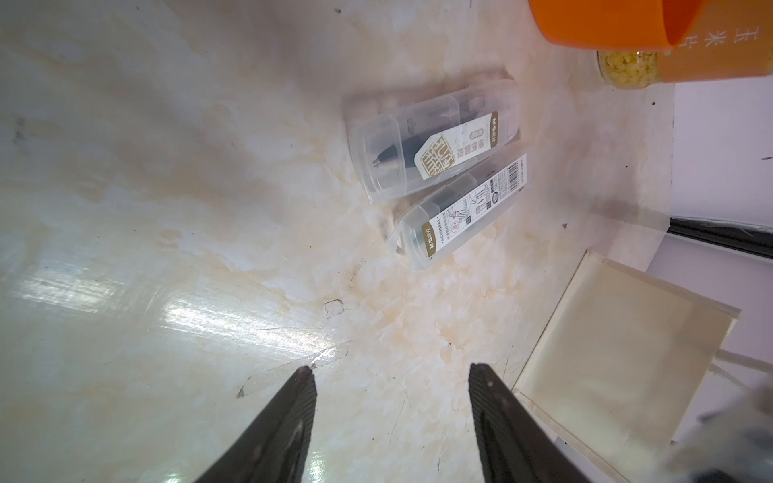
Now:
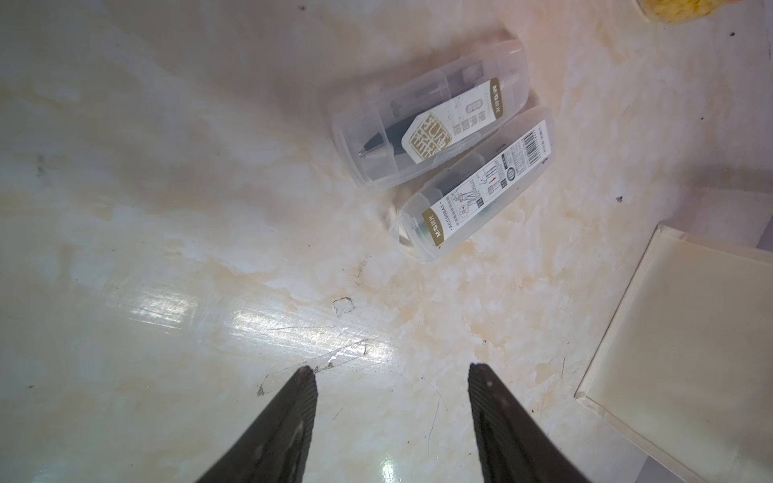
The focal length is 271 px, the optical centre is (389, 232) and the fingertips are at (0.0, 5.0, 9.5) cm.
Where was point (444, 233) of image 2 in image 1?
[436, 245]
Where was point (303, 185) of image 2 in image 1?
[313, 186]
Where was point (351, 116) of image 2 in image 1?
[372, 126]
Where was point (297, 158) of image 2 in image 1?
[311, 159]
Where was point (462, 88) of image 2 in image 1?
[467, 115]
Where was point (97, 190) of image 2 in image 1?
[88, 167]
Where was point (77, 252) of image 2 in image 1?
[52, 236]
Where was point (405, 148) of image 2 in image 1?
[416, 164]
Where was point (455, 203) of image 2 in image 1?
[449, 218]
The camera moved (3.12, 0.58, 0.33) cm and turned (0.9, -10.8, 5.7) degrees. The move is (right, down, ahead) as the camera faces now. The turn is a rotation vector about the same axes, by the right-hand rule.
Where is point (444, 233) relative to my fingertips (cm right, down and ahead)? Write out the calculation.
Match in image 1: (436, 245)
Lens distortion: small
Without the rotation = (436, 245) rotated by (-0.9, 10.8, -5.7) degrees = (492, 242)
Parallax in x = 492 - 444 = 48 px
Pixels from centre = 492 - 389 = 103 px
Depth = (focal length · move right - pixels from centre · move ahead) / parallax = (271 · 3.12 - 103 · 0.33) / 48 = (845.52 - 33.99) / 48 = 811.53 / 48 = 16.9 cm
Right of the camera = (x - centre x) · depth / focal length = (444 - 389) · 16.9 / 271 = 3.4 cm
Down from the camera = (y - centre y) · depth / focal length = (233 - 232) · 16.9 / 271 = 0.1 cm
Offset = (right, down, depth) - fingertips = (3.4, 0.1, 16.9) - (0.0, 5.0, 9.5) = (3.4, -4.9, 7.4) cm
Would closing now pinch that exact spot? no
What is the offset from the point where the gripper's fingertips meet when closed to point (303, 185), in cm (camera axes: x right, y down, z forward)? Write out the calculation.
Match in image 1: (313, 186)
Lens distortion: small
Without the rotation = (313, 186) rotated by (-0.9, 10.8, -5.7) degrees = (362, 197)
Parallax in x = 362 - 303 = 59 px
Pixels from centre = 362 - 389 = -27 px
Depth = (focal length · move right - pixels from centre · move ahead) / parallax = (271 · 3.12 - (-27) · 0.33) / 59 = (845.52 - (-8.91)) / 59 = 854.43 / 59 = 14.5 cm
Right of the camera ≈ -4.6 cm
Down from the camera ≈ -2.3 cm
Offset = (right, down, depth) - fingertips = (-4.6, -2.3, 14.5) - (0.0, 5.0, 9.5) = (-4.6, -7.3, 5.0) cm
Would closing now pinch that exact spot? no
